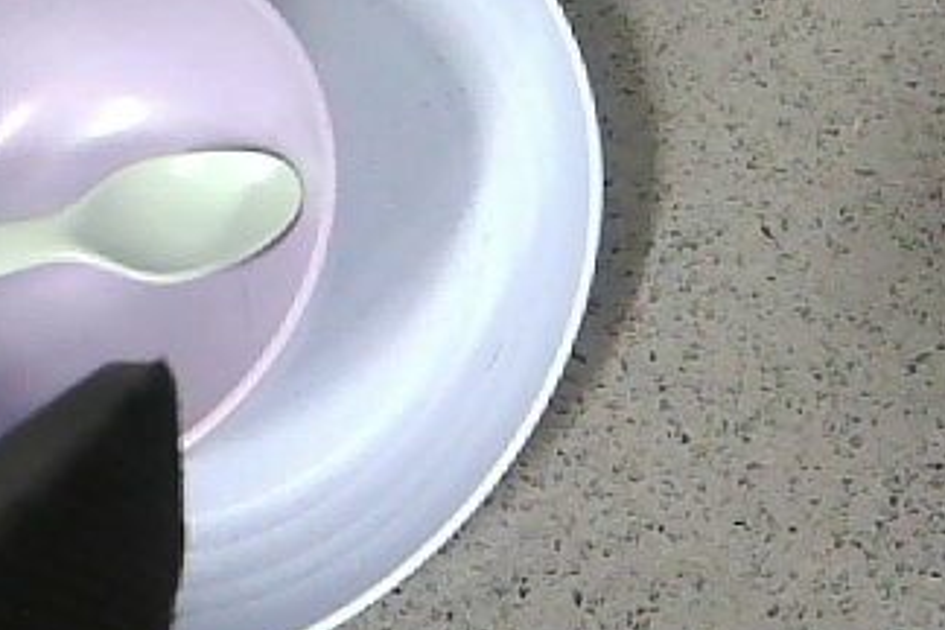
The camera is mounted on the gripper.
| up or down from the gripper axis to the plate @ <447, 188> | Down. |
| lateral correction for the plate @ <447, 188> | Left. |
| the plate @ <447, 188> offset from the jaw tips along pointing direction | 0.24 m. |
